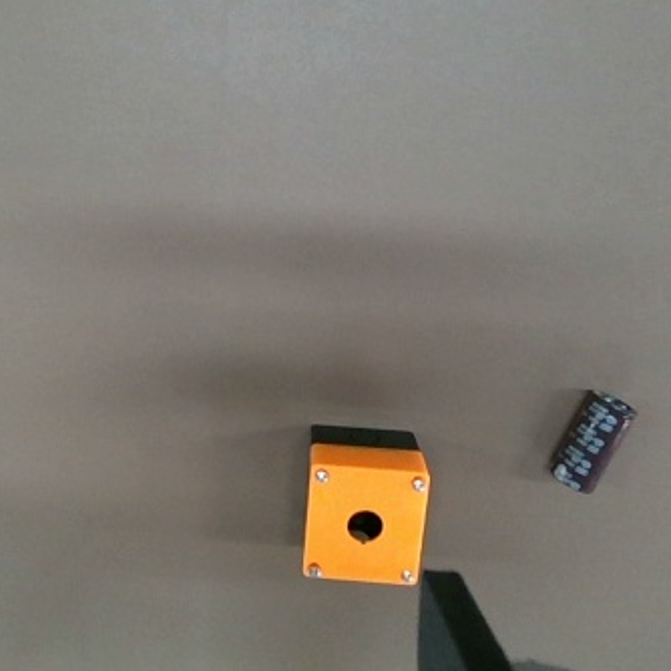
How far must I push the gripper forward so the fingertips line up with the orange box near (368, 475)? Roughly is fine. Roughly 0.29 m
The orange box sits on which side of the fingers, left or right? Right
